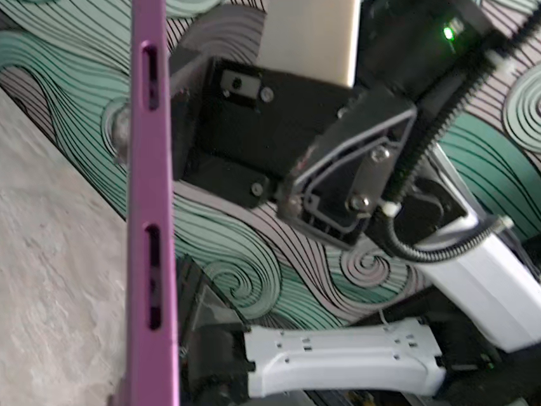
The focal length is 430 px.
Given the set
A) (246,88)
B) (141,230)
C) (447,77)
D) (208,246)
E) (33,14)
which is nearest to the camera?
(141,230)

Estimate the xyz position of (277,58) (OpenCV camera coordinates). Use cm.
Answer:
(0.0, -6.9, 24.5)

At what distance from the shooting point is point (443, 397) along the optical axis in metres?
0.493

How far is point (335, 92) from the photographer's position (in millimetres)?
235

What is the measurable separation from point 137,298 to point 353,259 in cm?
75.4

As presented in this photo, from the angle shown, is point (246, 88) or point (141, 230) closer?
point (141, 230)

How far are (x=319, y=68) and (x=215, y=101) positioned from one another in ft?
0.181

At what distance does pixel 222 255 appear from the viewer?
31.81 inches

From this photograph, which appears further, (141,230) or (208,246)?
(208,246)

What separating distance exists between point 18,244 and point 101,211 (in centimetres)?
19.3

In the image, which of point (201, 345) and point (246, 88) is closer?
point (246, 88)

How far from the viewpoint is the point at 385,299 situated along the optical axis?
2.715 ft

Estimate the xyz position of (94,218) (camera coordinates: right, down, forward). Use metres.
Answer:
(-0.273, 0.020, 0.638)

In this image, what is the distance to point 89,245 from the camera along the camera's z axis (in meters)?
0.591

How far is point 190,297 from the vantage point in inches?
28.81

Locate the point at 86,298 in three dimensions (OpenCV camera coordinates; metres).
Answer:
(-0.242, 0.119, 0.527)

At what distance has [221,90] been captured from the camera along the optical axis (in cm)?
25.2

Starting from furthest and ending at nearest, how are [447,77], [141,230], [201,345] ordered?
1. [201,345]
2. [447,77]
3. [141,230]

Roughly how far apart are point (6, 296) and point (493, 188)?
68.4cm

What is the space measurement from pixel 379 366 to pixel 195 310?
0.339 metres

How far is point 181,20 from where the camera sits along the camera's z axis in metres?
0.667

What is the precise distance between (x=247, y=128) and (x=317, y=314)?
651 millimetres

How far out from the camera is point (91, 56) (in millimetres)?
679
